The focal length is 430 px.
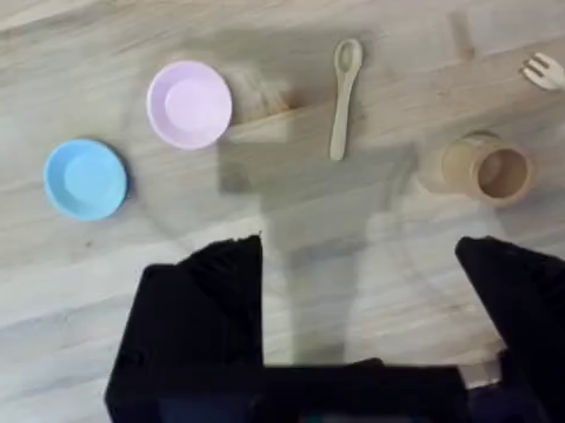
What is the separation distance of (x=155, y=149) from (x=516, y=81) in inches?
13.78

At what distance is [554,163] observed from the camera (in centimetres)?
44.0

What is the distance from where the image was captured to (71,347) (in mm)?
464

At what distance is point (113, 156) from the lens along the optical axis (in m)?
0.402

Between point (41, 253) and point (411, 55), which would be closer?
point (411, 55)

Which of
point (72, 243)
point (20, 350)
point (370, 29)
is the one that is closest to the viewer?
point (370, 29)

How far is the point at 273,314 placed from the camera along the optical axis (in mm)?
466

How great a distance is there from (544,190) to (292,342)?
12.02 inches

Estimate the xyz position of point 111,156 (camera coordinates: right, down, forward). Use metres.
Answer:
(-0.163, -0.052, 0.403)

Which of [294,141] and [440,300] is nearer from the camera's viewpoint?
[294,141]

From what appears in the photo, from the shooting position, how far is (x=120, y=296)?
0.451 metres

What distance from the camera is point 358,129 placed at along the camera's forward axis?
16.55 inches

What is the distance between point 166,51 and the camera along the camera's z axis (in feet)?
1.289

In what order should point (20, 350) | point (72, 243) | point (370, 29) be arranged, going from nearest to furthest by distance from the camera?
point (370, 29), point (72, 243), point (20, 350)

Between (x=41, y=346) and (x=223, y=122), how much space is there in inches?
12.57

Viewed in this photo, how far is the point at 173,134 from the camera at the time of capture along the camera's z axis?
402 millimetres

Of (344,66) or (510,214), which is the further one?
(510,214)

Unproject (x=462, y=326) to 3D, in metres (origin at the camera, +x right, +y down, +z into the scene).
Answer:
(0.198, 0.127, 0.482)

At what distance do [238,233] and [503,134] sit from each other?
27.8 centimetres

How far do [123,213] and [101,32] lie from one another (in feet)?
0.561

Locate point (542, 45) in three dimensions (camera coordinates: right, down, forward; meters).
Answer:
(0.240, -0.154, 0.410)

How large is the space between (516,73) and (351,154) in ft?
0.556

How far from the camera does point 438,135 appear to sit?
0.426 m
